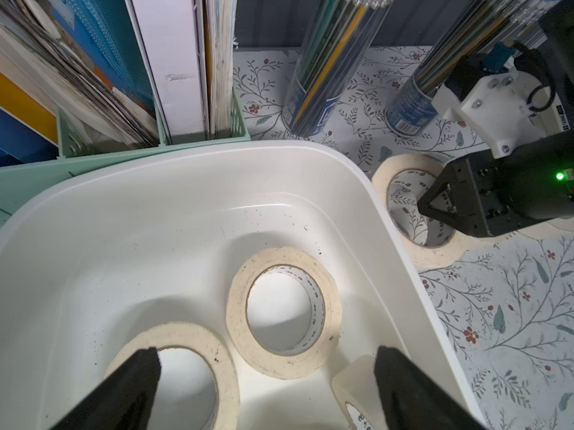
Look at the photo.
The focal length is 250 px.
Give me the depth of the spot at pixel [444, 150]. Report lengths in inches. Round it. Just the number.
=> 17
At what distance from the camera does the spot at pixel [511, 140] appear in inches? Round it. Just the number.
=> 9
Between the spot at pixel [526, 230] and the spot at pixel [35, 413], what's the distance in inches? Round it. Just the number.
=> 23
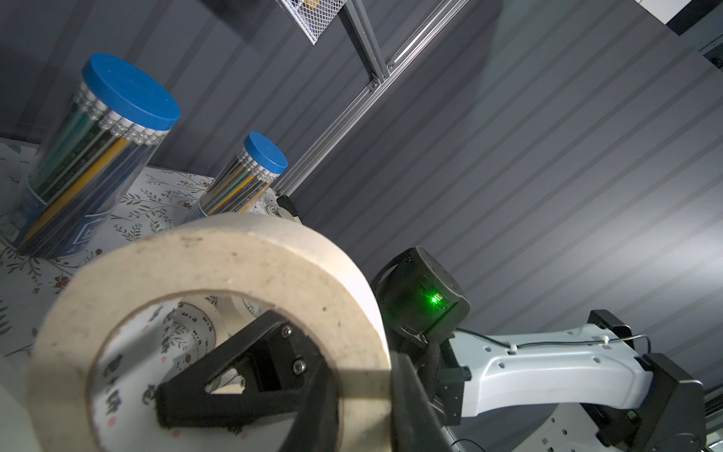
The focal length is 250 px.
Give me the depth of the spot at pixel [586, 105]. Report lengths in inches. Round it. Just the number.
=> 23
At what distance from the camera does the spot at pixel [334, 348] appear in inches? Round it. Just the number.
=> 3
Between the spot at pixel [586, 105] and the spot at pixel [499, 254], what's the distance in inches? Round it. Just the number.
=> 15
